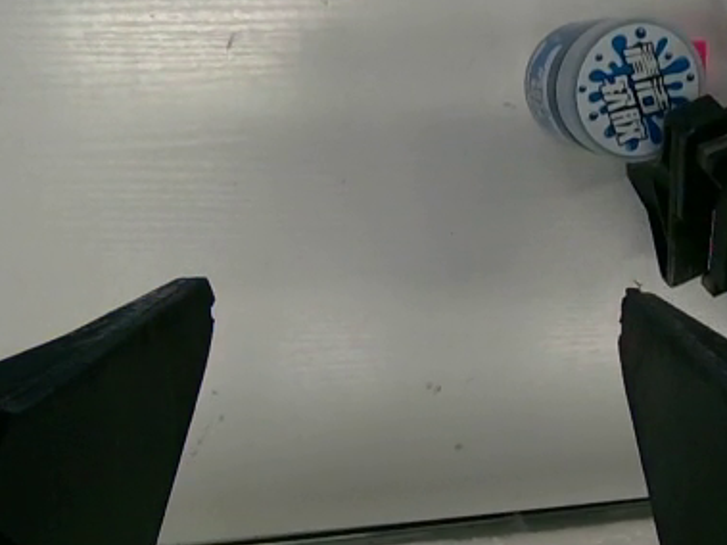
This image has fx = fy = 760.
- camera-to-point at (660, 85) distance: 31.6 cm
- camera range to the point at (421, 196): 39.4 cm
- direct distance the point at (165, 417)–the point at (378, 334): 28.4 cm
